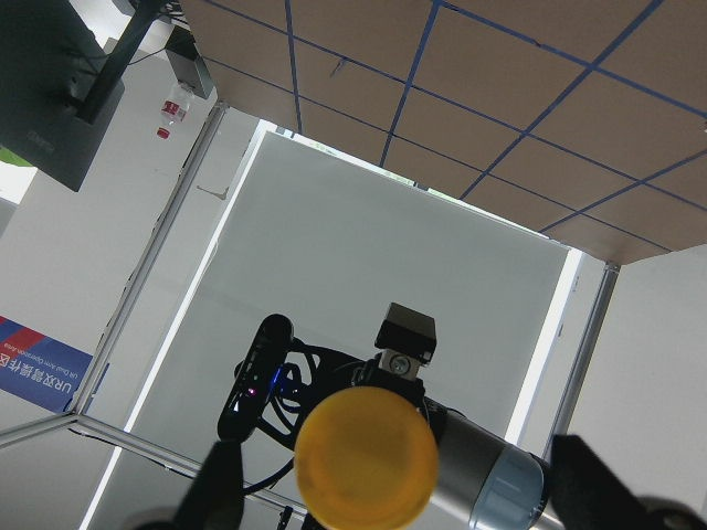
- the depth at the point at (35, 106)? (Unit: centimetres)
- 102.9 centimetres
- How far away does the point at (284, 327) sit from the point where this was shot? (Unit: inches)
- 14.0 inches
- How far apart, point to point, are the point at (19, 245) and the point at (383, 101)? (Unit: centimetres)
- 217.0 centimetres
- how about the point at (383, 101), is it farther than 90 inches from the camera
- nope
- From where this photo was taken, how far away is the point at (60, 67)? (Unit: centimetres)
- 107.7 centimetres
